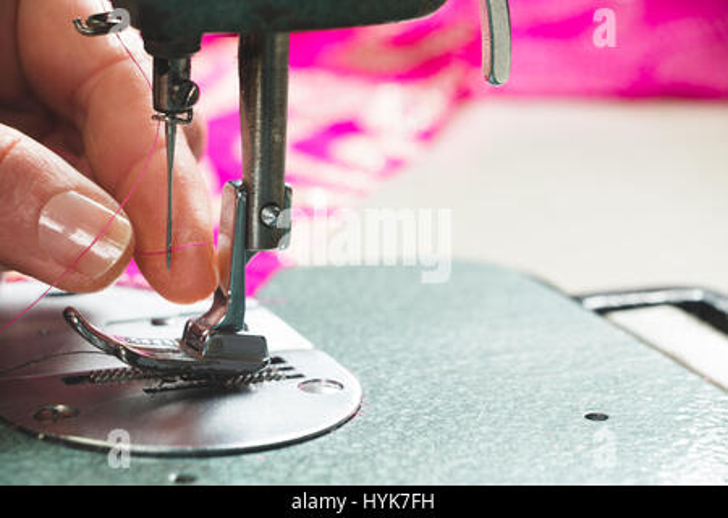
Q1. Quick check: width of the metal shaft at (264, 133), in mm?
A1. My estimate is 7 millimeters.

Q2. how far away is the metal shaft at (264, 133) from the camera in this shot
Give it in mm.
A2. About 261 millimeters.

